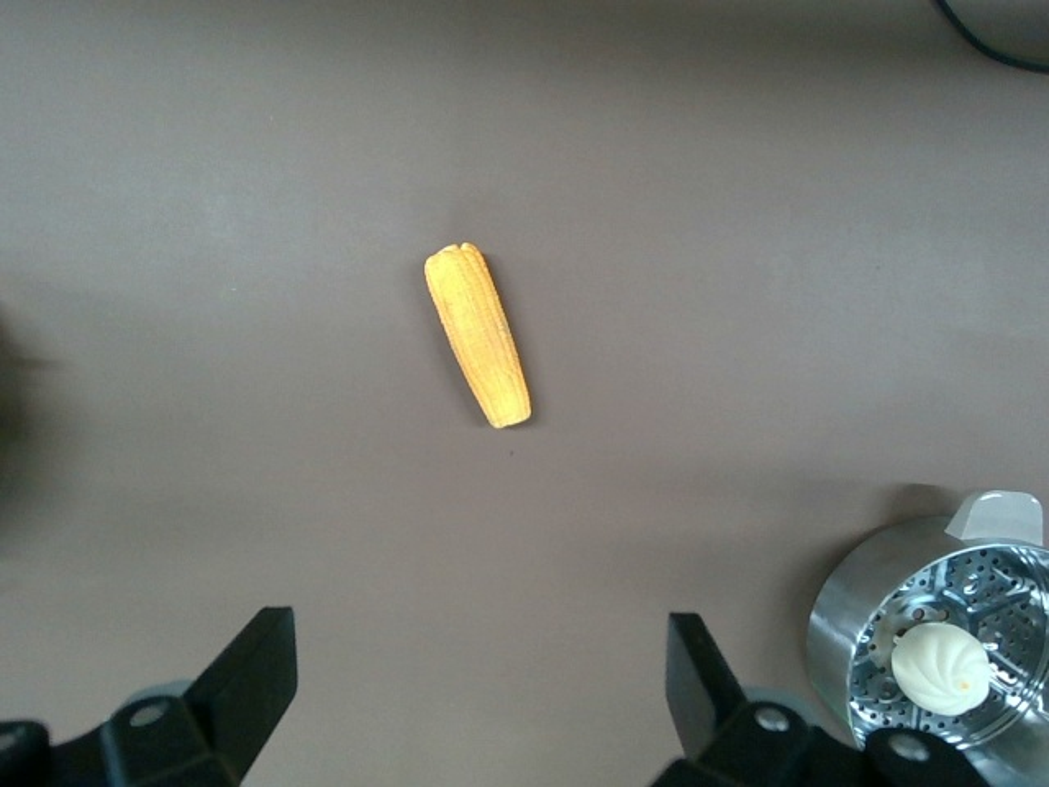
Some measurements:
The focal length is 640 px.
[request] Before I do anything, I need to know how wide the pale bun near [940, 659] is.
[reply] approx. 7.9 cm
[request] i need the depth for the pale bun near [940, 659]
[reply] approx. 54.6 cm
